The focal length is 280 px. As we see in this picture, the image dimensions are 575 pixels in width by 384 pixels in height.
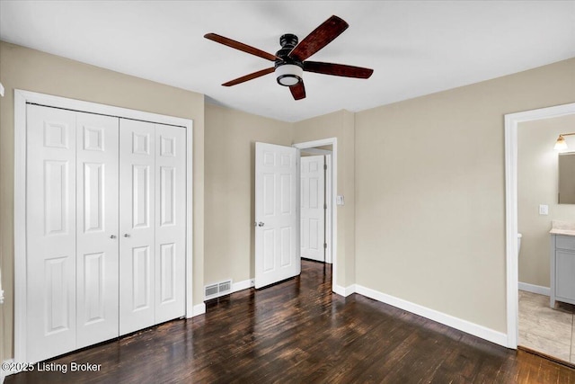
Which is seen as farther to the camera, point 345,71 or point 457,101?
point 457,101

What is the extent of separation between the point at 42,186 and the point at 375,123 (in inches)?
139

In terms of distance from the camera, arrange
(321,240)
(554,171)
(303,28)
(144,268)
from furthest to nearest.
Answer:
(321,240), (554,171), (144,268), (303,28)

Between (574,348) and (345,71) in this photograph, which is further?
(574,348)

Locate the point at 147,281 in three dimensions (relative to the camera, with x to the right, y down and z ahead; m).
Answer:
(-1.40, 0.90, 2.77)

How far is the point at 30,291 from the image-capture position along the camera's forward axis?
2.17m

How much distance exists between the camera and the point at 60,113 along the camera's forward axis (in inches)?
90.7

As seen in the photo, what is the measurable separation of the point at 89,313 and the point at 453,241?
357 cm

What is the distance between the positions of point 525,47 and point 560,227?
260 cm

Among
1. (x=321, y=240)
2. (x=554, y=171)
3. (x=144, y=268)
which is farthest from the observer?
(x=321, y=240)

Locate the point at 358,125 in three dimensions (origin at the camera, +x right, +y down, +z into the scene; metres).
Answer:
(0.98, -0.92, 3.80)

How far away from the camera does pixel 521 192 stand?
3750mm

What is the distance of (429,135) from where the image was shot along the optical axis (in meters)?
3.09

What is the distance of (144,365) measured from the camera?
7.28 feet

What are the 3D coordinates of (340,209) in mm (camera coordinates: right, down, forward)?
(712, 231, 3725)

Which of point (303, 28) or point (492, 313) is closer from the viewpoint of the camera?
point (303, 28)

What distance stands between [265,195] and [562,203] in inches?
150

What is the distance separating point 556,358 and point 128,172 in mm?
4112

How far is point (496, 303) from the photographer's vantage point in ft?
8.56

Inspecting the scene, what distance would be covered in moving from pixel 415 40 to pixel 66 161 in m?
2.94

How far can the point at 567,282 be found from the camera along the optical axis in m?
3.10

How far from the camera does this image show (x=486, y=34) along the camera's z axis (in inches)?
75.9

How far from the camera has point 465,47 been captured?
6.89 ft
